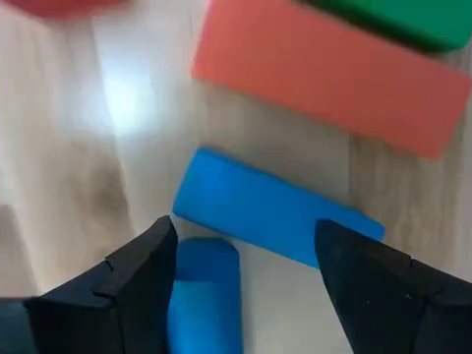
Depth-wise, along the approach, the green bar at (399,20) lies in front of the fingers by one centimetre.
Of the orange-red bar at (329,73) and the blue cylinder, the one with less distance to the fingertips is the blue cylinder.
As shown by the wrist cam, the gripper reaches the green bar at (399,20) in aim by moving up.
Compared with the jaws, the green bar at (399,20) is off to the right.
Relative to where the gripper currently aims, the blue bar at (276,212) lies one centimetre to the right and one centimetre up.
